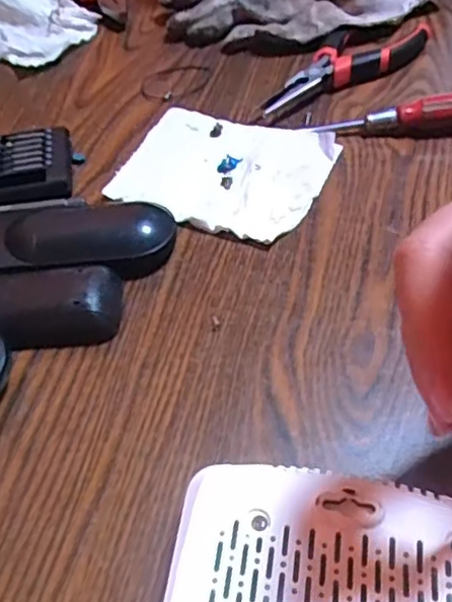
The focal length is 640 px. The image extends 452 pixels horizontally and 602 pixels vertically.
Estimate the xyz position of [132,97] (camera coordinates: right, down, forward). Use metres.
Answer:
(-0.069, -0.150, 0.479)

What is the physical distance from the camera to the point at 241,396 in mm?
323

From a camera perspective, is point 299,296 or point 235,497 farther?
point 299,296

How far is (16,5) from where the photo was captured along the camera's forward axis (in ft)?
1.762

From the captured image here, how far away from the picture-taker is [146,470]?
29.9 centimetres

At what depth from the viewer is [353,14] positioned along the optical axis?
492 millimetres

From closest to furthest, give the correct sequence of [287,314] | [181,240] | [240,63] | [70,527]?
1. [70,527]
2. [287,314]
3. [181,240]
4. [240,63]

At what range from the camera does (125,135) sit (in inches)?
17.76

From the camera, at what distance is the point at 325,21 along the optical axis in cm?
49.3

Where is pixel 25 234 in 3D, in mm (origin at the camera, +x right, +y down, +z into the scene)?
(-117, -39, 377)

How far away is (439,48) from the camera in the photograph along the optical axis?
505 millimetres

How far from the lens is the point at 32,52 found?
510mm

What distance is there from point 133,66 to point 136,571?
379mm

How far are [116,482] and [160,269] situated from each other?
130 millimetres

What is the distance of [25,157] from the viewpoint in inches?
16.56

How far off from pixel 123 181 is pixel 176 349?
5.13 inches

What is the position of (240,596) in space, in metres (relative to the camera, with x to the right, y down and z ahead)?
(0.005, 0.109, 0.233)

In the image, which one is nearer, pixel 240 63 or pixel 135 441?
pixel 135 441

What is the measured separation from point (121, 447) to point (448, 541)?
5.95 inches

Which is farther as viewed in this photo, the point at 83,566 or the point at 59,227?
the point at 59,227

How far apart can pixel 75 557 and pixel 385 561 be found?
131mm

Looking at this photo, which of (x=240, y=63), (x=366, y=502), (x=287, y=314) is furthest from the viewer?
(x=240, y=63)
